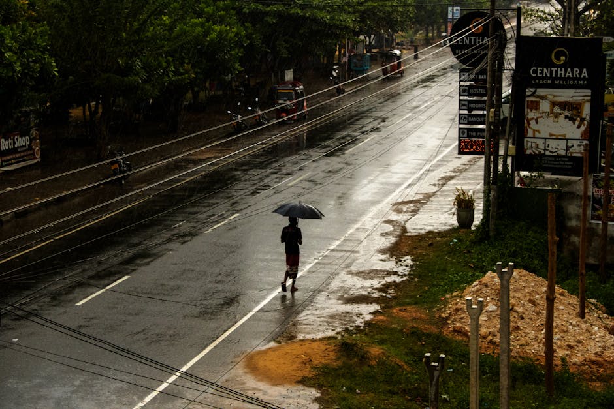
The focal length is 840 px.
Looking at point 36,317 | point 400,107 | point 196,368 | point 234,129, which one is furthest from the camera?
point 400,107

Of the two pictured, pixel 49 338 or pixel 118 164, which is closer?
pixel 49 338

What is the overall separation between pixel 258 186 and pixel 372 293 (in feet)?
41.7

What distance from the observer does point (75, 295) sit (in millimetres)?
19766

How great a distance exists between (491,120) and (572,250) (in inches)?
170

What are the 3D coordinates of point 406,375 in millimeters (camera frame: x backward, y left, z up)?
(-15320, -1813, -3115)

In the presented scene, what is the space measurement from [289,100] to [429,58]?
3066 centimetres

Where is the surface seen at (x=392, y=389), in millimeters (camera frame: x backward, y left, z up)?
(-14703, -1489, -3241)

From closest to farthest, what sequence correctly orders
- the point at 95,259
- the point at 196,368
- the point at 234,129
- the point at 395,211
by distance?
1. the point at 196,368
2. the point at 95,259
3. the point at 395,211
4. the point at 234,129

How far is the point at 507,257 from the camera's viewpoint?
871 inches

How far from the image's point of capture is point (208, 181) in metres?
33.4

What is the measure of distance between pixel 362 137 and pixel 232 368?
28863mm

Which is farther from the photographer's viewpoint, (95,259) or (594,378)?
(95,259)

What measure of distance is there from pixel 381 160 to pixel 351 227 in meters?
11.6

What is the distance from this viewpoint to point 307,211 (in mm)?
19891

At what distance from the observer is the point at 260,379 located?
1500 cm

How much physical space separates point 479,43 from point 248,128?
65.6 feet

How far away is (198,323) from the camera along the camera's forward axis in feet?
58.9

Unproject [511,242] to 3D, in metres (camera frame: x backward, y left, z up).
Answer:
(-22.95, -5.57, -1.03)

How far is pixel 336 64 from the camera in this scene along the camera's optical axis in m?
66.9

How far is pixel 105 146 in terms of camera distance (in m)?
37.6

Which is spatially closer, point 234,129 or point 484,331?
point 484,331

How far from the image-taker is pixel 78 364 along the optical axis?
15562 millimetres
